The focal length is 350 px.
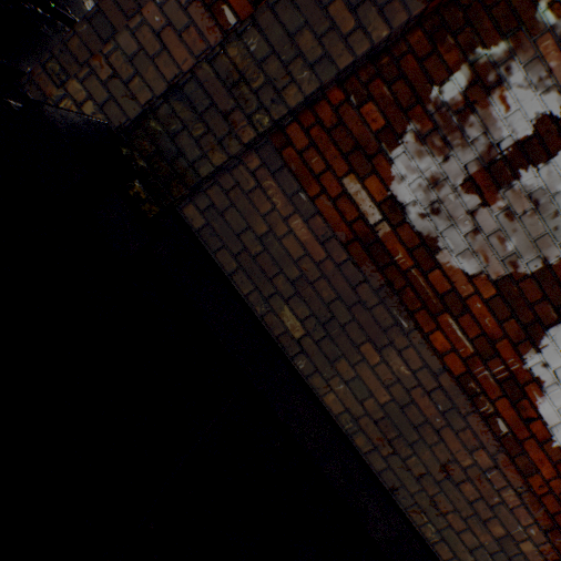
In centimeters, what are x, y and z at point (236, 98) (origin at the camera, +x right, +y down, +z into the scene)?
(-21, -88, 166)

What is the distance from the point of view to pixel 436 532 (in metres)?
2.38

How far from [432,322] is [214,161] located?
4.87 feet

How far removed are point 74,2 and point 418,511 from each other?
748 centimetres

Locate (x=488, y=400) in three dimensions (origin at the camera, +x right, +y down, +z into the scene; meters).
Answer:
(1.22, 0.70, 2.10)

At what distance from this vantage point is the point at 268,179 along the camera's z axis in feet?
6.32

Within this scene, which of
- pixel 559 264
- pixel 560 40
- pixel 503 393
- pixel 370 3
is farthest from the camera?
pixel 503 393

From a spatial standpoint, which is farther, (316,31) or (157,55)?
(157,55)

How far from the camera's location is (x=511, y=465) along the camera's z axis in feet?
7.18

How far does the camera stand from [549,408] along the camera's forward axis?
207 centimetres

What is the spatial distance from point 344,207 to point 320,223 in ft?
0.50

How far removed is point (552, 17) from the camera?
157 centimetres

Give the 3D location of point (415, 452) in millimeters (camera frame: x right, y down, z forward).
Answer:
(839, 1061, 2250)

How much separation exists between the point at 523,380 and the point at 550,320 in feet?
1.24

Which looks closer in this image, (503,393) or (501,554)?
(503,393)

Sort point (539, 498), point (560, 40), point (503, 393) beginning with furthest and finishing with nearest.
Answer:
1. point (539, 498)
2. point (503, 393)
3. point (560, 40)

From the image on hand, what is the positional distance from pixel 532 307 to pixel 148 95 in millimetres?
2349

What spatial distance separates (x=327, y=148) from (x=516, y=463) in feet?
7.16

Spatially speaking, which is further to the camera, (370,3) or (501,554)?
(501,554)

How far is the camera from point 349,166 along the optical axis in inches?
73.1

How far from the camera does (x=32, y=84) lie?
2011mm

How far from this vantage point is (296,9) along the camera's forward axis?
1.52m

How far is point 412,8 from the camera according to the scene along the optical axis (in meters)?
1.46
